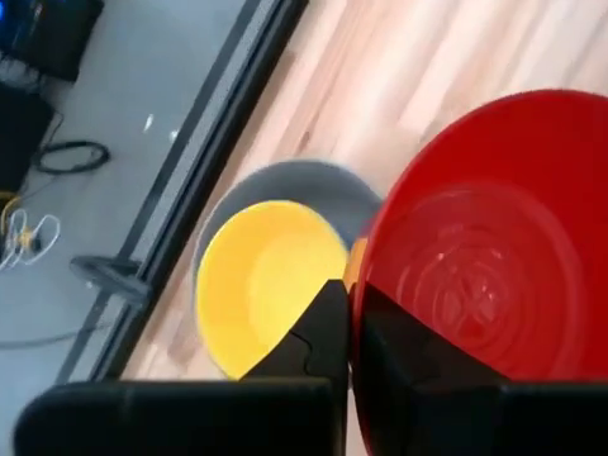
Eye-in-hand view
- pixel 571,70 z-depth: 26.0 cm
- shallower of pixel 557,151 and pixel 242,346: Pixel 557,151
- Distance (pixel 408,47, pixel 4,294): 244.6 cm
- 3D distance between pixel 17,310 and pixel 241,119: 219.0 cm
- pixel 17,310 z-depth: 202.2 cm
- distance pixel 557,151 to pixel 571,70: 18.7 cm
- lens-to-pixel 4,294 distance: 209.8 cm
